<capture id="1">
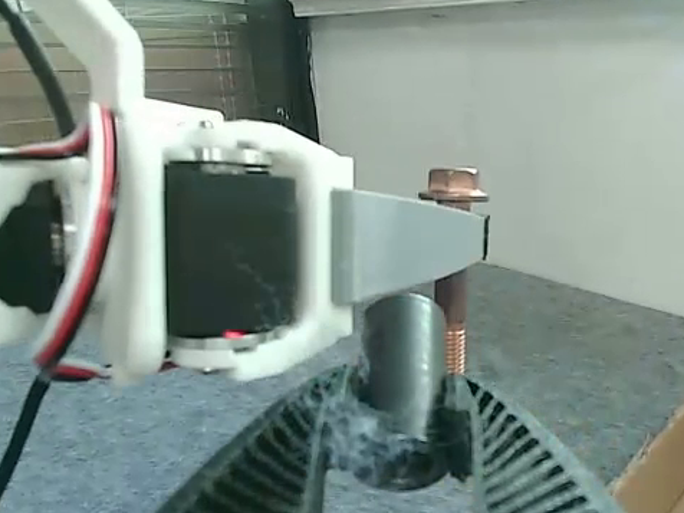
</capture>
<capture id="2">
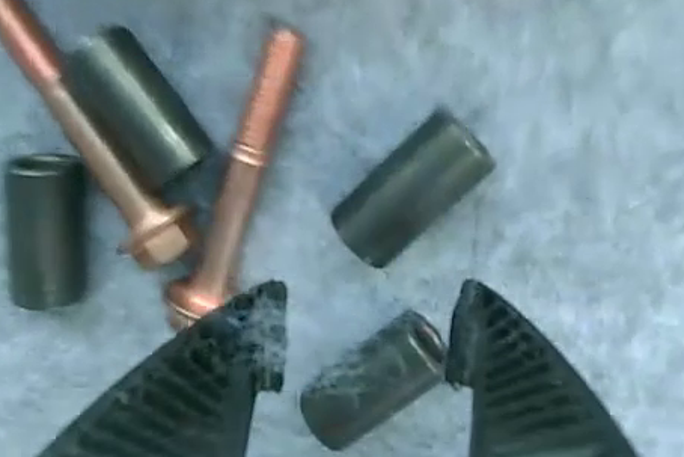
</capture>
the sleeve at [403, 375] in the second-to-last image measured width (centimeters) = 1.4
